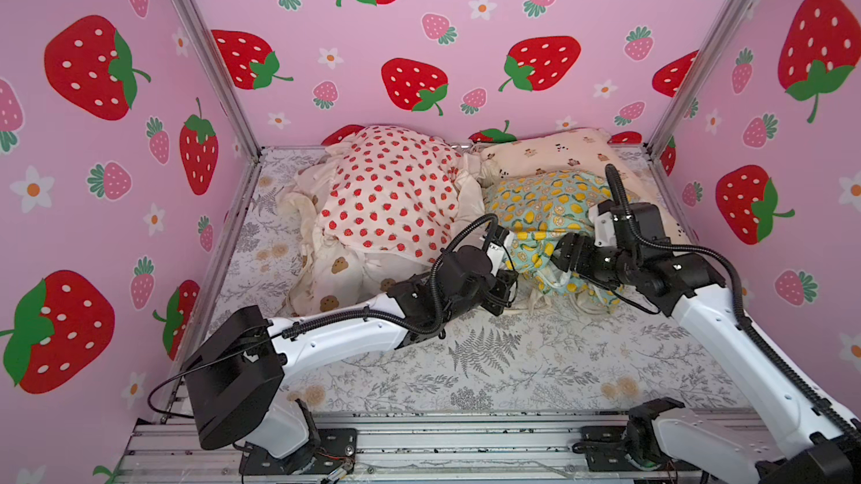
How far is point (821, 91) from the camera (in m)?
0.731
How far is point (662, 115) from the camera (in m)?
1.191
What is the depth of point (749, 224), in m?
0.902
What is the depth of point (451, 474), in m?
0.738
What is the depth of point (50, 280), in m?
0.608
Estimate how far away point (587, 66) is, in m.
1.083
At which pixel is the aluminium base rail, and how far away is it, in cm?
(404, 462), 75.0 cm
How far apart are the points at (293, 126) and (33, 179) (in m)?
0.682
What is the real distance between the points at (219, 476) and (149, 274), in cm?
38.9
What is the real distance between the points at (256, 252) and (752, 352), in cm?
96.2
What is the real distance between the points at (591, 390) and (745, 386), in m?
0.402
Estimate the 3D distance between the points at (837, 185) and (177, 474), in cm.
122.1
